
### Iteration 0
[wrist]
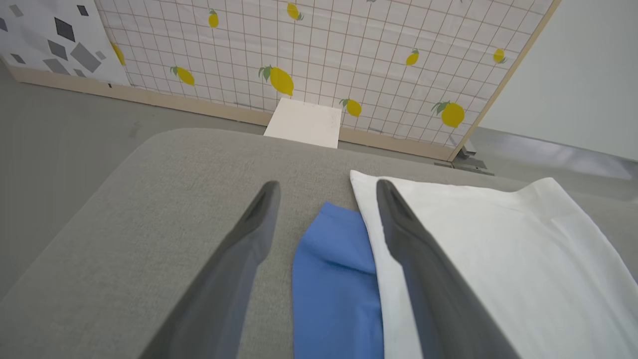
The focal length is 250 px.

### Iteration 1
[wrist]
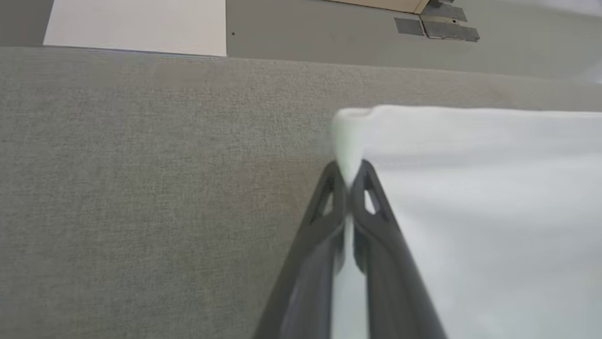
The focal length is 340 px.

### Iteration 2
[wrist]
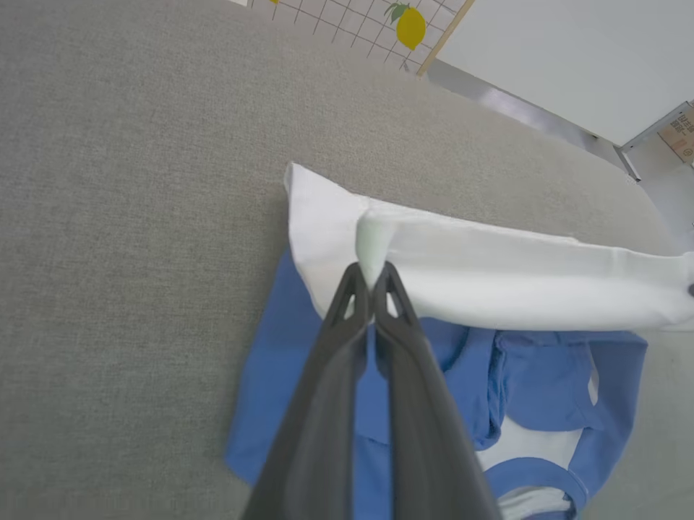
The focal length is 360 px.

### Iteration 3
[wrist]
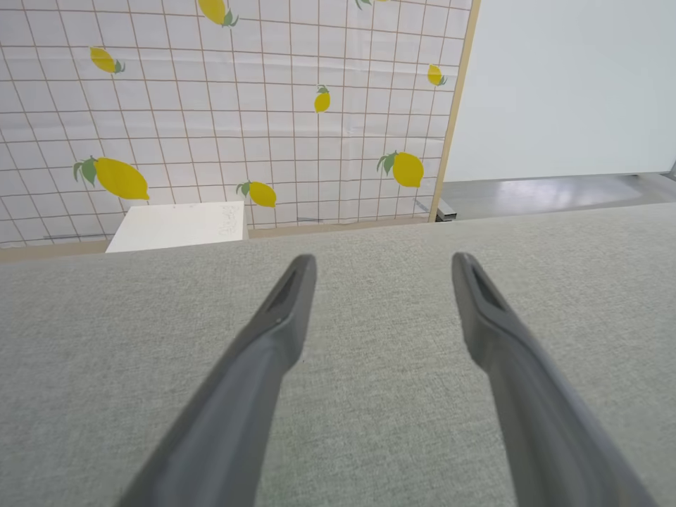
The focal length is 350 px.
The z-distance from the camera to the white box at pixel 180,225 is 66 cm.
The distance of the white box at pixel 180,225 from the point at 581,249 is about 63 cm.
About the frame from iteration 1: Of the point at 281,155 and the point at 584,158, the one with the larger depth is the point at 584,158.
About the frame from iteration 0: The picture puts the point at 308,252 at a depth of 25 cm.
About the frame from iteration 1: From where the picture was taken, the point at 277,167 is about 20 cm away.
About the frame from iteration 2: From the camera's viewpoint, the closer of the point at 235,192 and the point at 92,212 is the point at 92,212.
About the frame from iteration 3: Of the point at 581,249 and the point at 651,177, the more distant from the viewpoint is the point at 651,177.
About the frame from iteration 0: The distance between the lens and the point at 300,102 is 83 cm.
